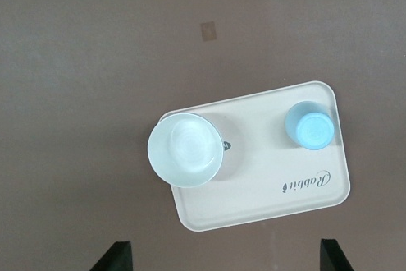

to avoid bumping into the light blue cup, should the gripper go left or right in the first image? left
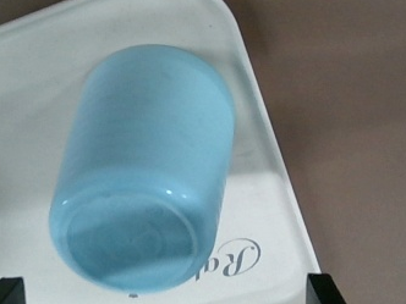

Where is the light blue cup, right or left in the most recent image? left
